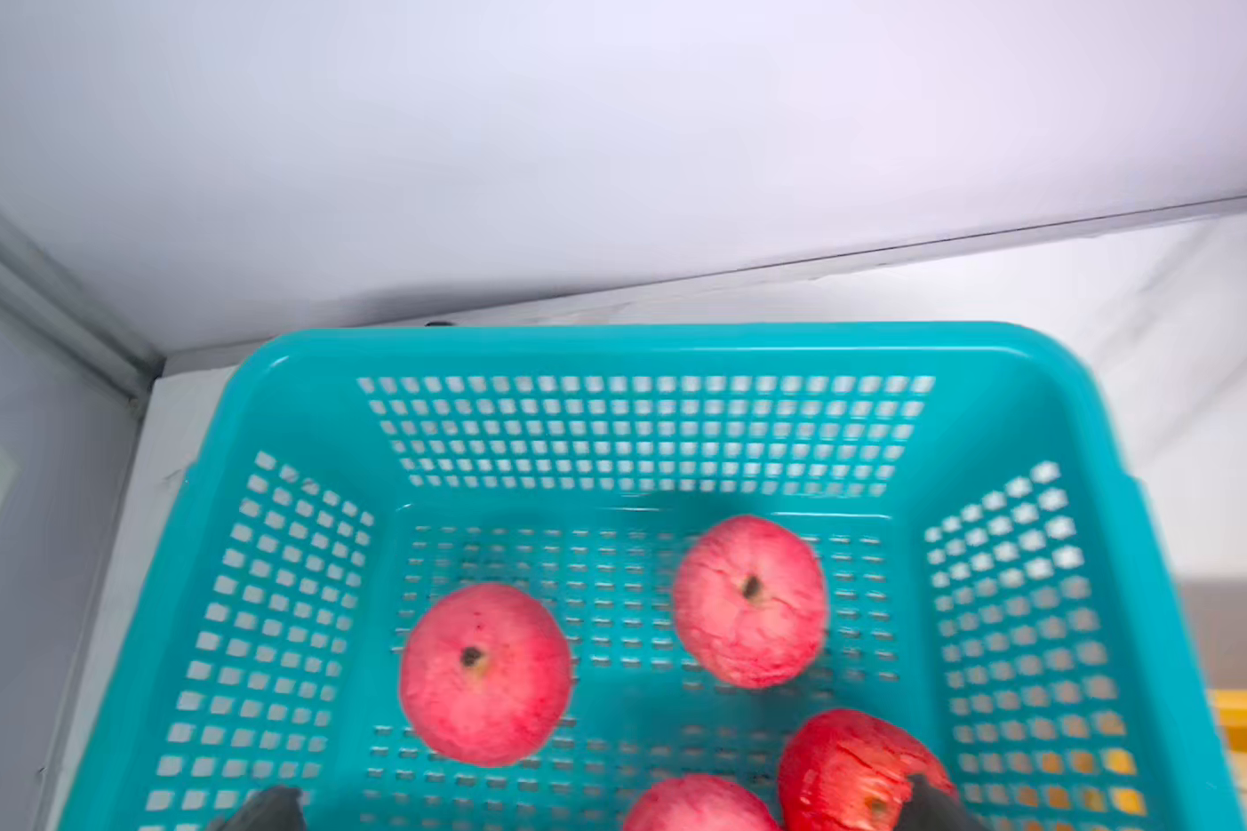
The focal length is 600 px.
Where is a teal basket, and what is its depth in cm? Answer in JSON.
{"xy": [602, 354], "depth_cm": 25.0}
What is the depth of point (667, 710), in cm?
28.6
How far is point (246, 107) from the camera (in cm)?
29.4
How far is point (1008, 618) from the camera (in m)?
0.238
